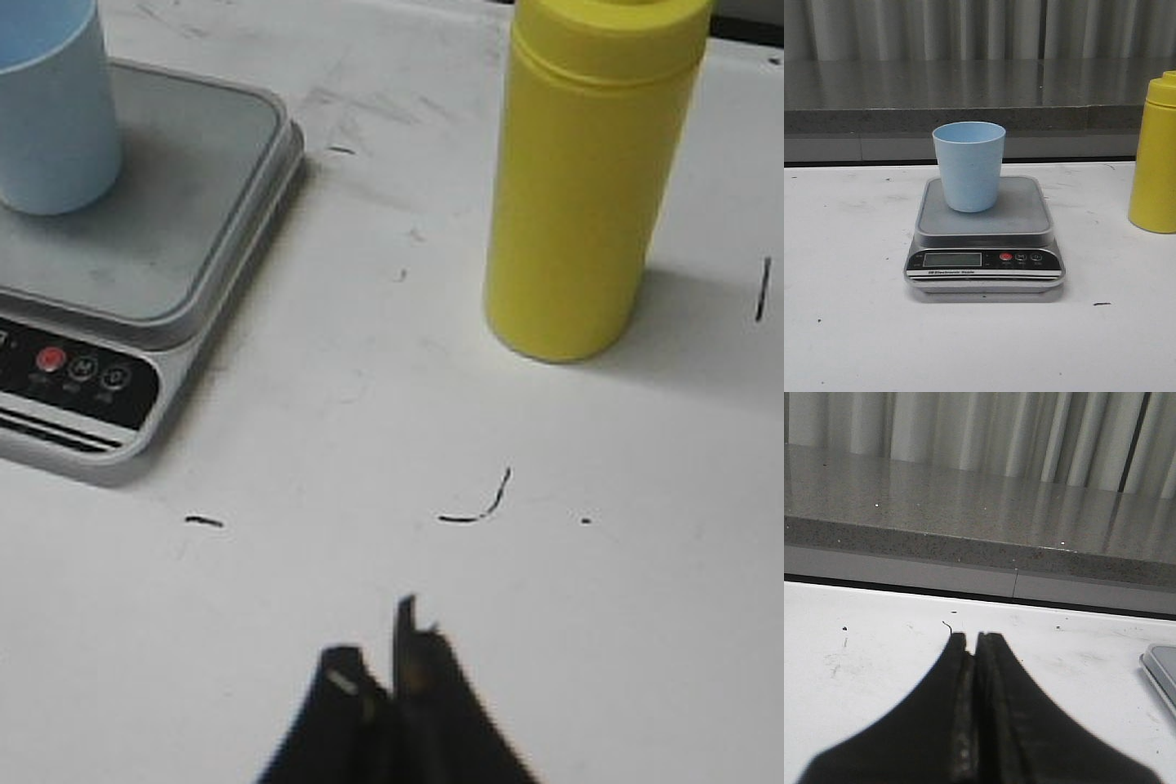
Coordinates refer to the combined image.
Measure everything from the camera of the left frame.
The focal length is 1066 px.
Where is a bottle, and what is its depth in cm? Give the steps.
Position in the image: (587, 148)
Endpoints: (505, 97), (673, 156)
Size in the image = √((673 - 505)² + (156 - 97)²) = 178 px
Physical size ≈ 6.1 cm
Depth = focal length × physical size / size in the image = 1066 × 6.1 / 178 = 36.5 cm
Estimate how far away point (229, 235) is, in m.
0.449
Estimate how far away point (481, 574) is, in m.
0.403
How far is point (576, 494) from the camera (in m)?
0.420
